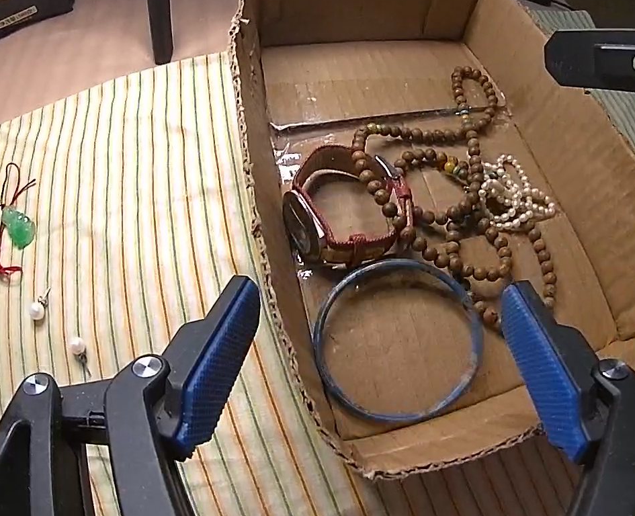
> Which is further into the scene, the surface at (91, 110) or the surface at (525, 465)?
surface at (91, 110)
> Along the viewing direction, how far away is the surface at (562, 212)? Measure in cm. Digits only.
20.9
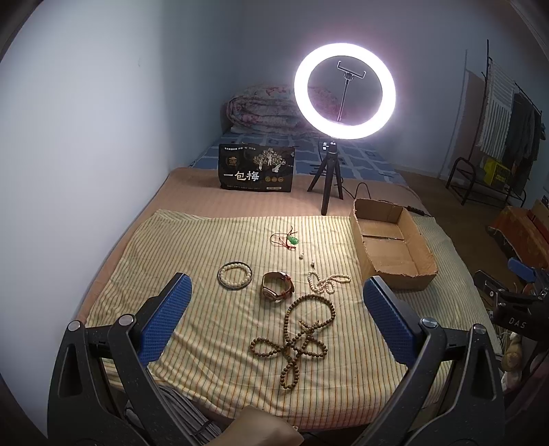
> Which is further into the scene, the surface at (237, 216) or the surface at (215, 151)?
surface at (215, 151)
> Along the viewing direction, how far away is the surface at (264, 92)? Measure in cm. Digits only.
111.8
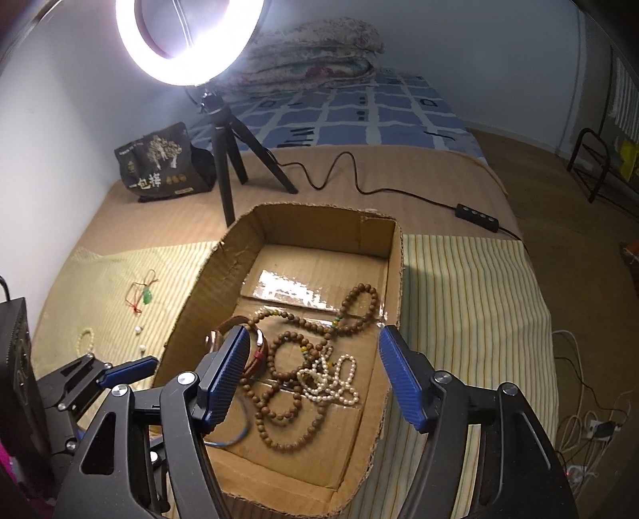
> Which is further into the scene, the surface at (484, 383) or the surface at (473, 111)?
surface at (473, 111)
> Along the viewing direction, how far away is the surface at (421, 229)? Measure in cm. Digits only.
29.5
